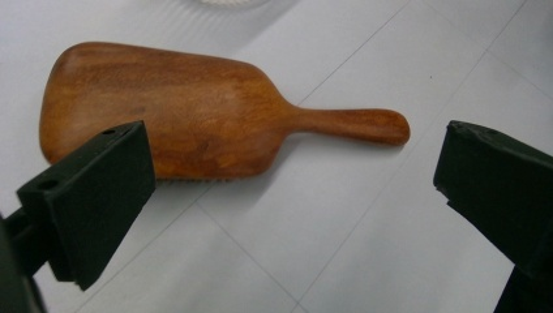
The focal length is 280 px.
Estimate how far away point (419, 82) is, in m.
0.255
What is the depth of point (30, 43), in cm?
20.7
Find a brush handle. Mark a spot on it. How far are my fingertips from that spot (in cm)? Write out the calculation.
Where the fingertips would meet: pixel (289, 144), depth ≈ 10.8 cm
Brush handle: pixel (374, 125), depth ≈ 20.8 cm
Forward = object depth − fingertip depth = 20.8 − 10.8 = 10.0 cm
Right of the fingertips ≈ 6.8 cm
Down from the fingertips ≈ -1.8 cm
Total distance = √(forward² + right² + down²) = √(10.0² + 6.8² + (-1.8)²) = 12.2 cm
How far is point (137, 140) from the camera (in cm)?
8.0
